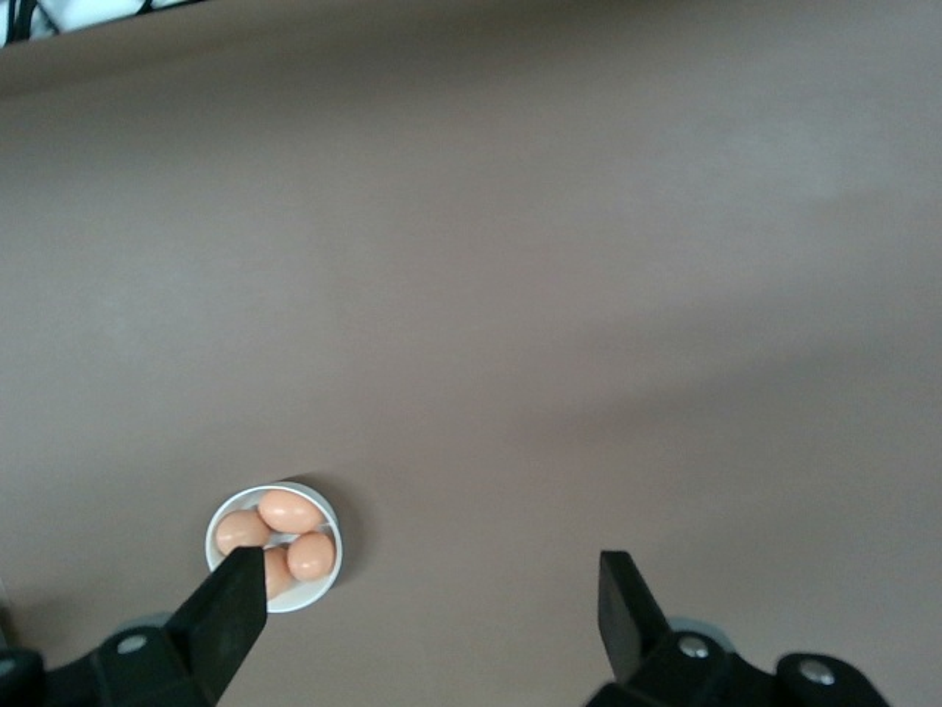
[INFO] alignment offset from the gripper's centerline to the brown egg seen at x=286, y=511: 153mm to the left; 117mm down.
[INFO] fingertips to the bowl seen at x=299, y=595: 148mm to the left; 202mm down; 339mm forward.
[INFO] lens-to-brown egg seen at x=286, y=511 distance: 503mm.
